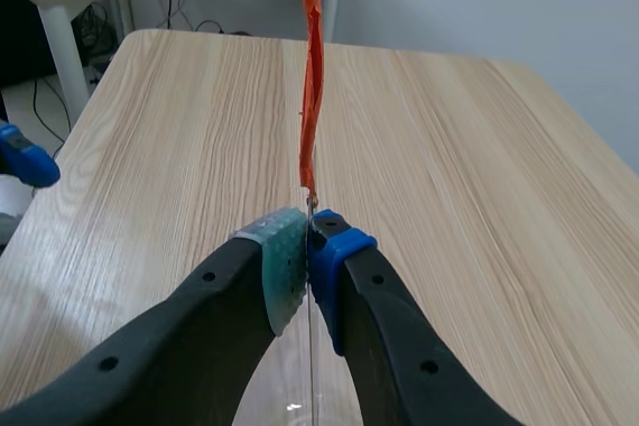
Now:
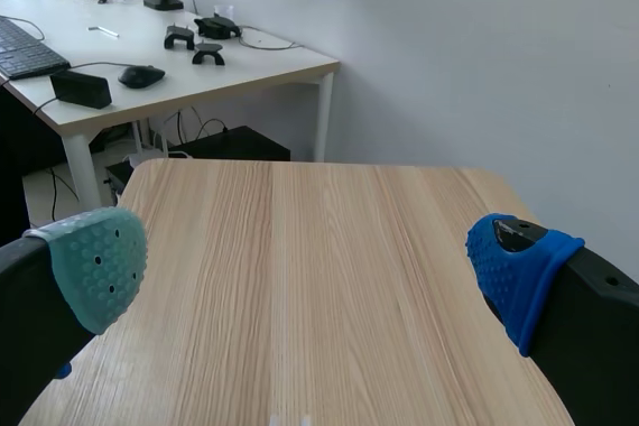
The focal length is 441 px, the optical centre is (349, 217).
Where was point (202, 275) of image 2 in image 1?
[208, 139]
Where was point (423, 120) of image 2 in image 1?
[440, 20]
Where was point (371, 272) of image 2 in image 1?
[398, 146]
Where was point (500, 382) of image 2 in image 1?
[547, 255]
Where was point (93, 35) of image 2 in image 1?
out of view
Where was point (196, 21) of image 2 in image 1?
out of view
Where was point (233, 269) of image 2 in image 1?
[244, 135]
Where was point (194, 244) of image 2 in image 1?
[198, 111]
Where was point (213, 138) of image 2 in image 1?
hidden
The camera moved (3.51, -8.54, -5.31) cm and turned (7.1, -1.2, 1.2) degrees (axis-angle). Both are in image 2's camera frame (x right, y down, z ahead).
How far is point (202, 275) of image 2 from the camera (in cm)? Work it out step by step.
Match in image 1: (208, 139)
Lens distortion: small
With the camera's turn undone = (208, 139) rotated by (-7.1, 1.2, -1.2) degrees = (219, 198)
Disparity in y = 198 - 275 = -77 px
Pixels from centre = 198 - 217 = -19 px
Depth = (focal length × move down - pixels from centre × move ahead) / disparity = (441 × (-8.54) - (-19) × (-5.31)) / (-77) = (-3766.14 - 100.89) / (-77) = -3867.03 / (-77) = 50.2 cm
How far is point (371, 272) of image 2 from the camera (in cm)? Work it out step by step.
Match in image 1: (398, 146)
Lens distortion: small
With the camera's turn undone = (398, 146) rotated by (-7.1, 1.2, -1.2) degrees = (406, 200)
Disparity in y = 200 - 272 = -72 px
Pixels from centre = 200 - 217 = -17 px
Depth = (focal length × move down - pixels from centre × move ahead) / disparity = (441 × (-8.54) - (-17) × (-5.31)) / (-72) = (-3766.14 - 90.27) / (-72) = -3856.41 / (-72) = 53.6 cm
